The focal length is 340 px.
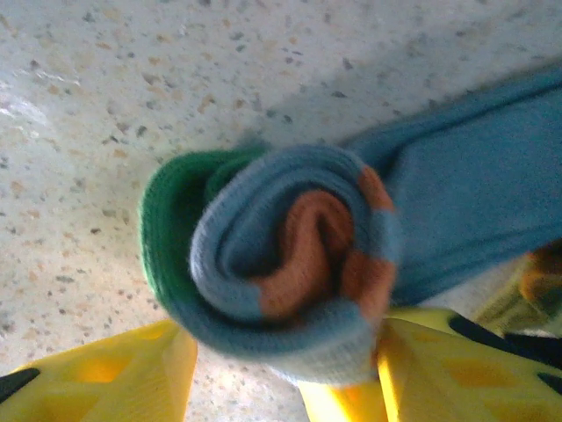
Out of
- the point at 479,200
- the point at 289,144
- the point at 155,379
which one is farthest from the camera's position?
the point at 479,200

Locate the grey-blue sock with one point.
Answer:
[281,255]

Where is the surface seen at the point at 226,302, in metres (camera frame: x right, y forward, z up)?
(-0.011, 0.069, -0.018)

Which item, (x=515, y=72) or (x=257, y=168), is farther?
(x=515, y=72)

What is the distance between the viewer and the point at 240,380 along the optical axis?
6.34 inches

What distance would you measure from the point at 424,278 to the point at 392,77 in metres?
0.07

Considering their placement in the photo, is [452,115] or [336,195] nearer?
[336,195]

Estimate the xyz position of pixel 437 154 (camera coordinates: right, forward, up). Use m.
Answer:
(0.048, 0.103, 0.017)

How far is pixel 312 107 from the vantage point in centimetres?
8.9

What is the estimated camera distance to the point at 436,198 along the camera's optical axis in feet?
0.36

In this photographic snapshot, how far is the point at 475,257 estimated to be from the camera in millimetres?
127

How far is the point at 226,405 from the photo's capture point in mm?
172

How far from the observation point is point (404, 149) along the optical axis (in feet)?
0.33

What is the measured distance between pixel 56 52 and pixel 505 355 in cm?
10.7

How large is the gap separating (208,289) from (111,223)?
1.61 inches

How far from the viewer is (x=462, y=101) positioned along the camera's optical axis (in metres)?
0.10

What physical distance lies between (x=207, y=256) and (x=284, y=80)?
0.149 ft

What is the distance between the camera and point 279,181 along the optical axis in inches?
2.97
